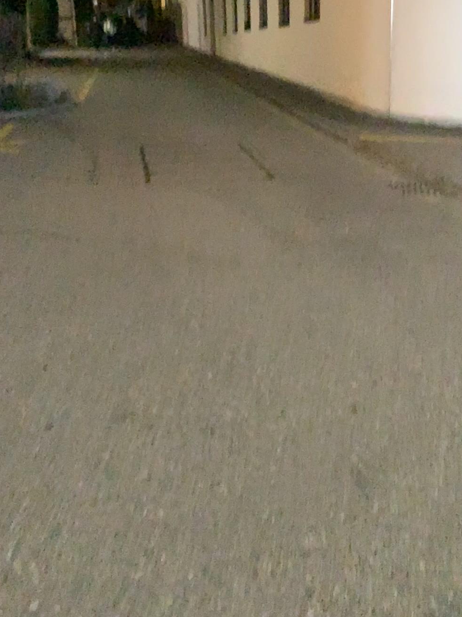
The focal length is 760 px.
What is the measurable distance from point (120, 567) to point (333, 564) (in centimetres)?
56

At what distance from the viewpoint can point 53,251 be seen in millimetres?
4738

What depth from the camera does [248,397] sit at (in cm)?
290

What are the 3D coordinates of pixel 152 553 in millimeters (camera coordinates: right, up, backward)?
(-209, -654, -2097)

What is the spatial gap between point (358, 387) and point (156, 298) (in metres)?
1.35

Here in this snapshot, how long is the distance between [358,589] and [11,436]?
4.32 ft

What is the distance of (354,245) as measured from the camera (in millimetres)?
4803

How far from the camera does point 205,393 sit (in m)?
2.93

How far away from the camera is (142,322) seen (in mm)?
3612

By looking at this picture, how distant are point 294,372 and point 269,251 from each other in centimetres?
172

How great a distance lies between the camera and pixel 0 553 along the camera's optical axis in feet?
6.94

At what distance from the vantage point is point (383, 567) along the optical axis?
2016 millimetres

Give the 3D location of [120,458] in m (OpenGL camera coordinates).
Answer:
(-0.36, -0.48, -2.53)

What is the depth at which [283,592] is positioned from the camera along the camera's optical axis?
1.95 m

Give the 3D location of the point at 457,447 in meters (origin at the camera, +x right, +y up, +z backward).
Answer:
(0.75, -0.46, -2.55)

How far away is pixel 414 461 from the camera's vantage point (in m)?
2.48
